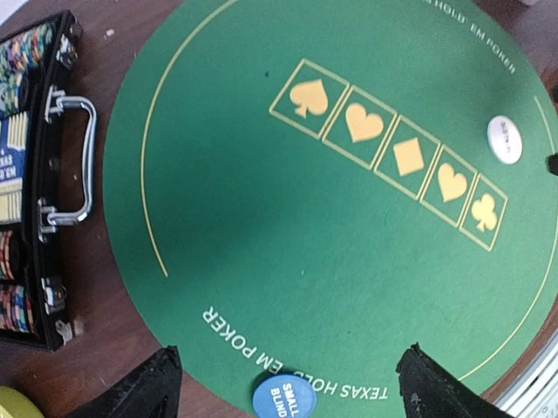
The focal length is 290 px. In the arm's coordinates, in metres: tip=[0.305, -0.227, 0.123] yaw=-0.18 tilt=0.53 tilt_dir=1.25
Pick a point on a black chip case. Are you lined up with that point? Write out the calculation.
Black chip case: at (35, 174)
Where the gripper would land: (278, 305)
Error right in the picture ≈ -0.185 m
Error up in the picture ≈ 0.091 m
Picture right, in the arm's axes = (cos(yaw), sin(yaw)) = (cos(-0.18), sin(-0.18)) = (0.984, -0.179)
Picture up, in the arm's axes = (-sin(yaw), cos(yaw)) = (0.179, 0.984)
Move = error right * picture right + error up * picture up = -0.185 * (0.984, -0.179) + 0.091 * (0.179, 0.984) = (-0.166, 0.123) m
New position = tip + move = (0.305, -0.227) + (-0.166, 0.123) = (0.139, -0.104) m
Distance to move = sqrt((-0.166)^2 + 0.123^2) = 0.207 m
Lined up (within 0.02 m)? 0.207 >= 0.02, so no
